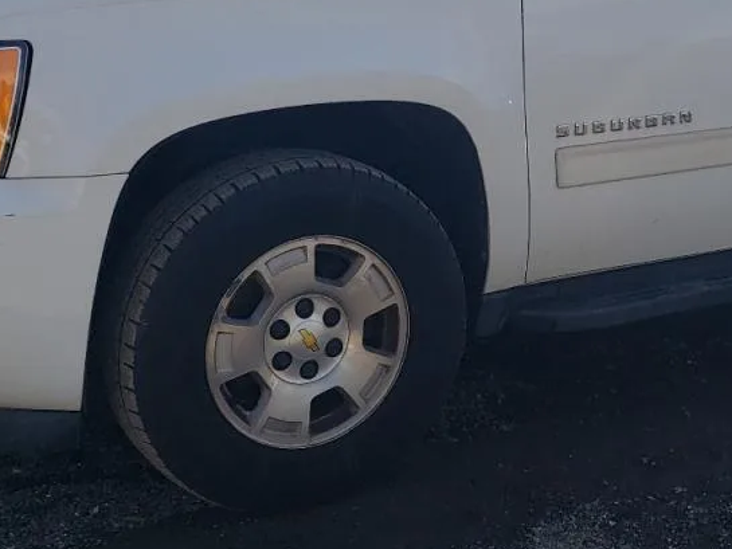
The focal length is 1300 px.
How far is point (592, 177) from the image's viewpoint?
135 inches

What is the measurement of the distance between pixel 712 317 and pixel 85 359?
2520 millimetres

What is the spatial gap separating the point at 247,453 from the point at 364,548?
1.16 feet

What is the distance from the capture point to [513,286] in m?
3.50

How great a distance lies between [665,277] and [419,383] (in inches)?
33.3

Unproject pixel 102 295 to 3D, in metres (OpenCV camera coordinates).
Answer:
(-0.58, 0.05, 3.04)

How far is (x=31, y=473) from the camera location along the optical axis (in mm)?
3566

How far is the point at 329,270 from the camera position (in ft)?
10.5

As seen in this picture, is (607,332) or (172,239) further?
(607,332)

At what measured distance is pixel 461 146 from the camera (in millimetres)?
3290

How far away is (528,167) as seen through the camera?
3.32m

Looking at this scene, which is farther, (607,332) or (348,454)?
(607,332)

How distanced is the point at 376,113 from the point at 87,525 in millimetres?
1212

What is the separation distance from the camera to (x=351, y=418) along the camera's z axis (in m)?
3.28

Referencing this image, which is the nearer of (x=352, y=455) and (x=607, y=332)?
(x=352, y=455)

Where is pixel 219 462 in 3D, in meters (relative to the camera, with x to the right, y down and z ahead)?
(-0.33, 0.43, 3.11)

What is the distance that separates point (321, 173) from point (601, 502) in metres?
1.11

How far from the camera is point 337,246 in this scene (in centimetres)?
313

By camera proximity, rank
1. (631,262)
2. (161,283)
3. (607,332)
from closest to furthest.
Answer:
1. (161,283)
2. (631,262)
3. (607,332)

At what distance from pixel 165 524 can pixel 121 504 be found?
0.56 ft

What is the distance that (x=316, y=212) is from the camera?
120 inches

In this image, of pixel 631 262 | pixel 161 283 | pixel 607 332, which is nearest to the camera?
pixel 161 283

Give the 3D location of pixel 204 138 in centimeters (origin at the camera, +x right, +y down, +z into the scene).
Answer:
(-37, -32, 311)
